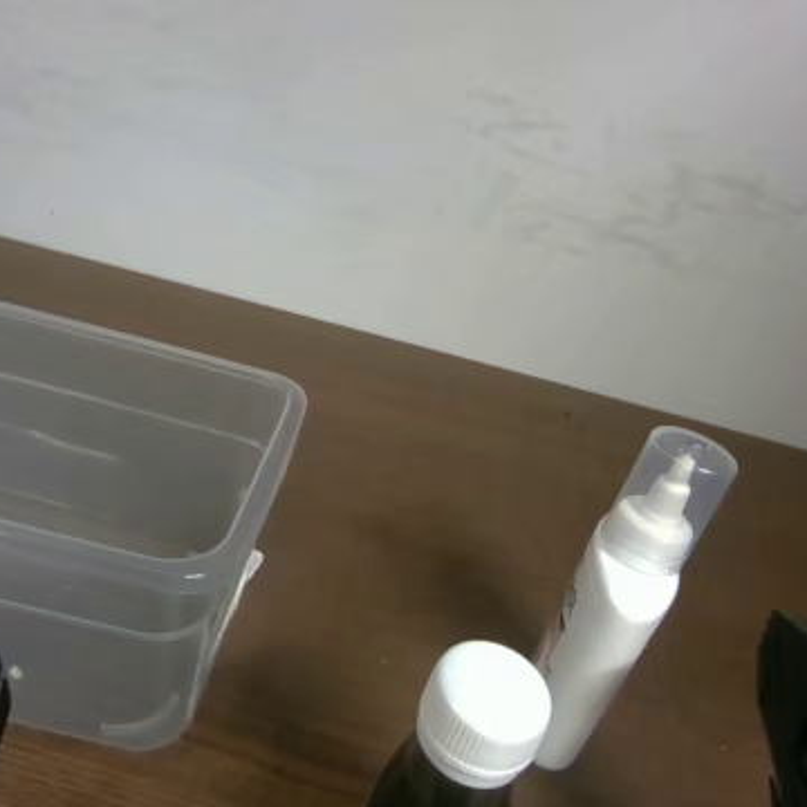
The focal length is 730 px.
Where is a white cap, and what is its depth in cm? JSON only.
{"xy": [485, 707], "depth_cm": 16.7}
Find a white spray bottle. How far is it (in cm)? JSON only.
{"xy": [619, 597], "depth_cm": 24.1}
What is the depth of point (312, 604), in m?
0.342
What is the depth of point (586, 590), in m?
0.252
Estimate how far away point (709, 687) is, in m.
0.349
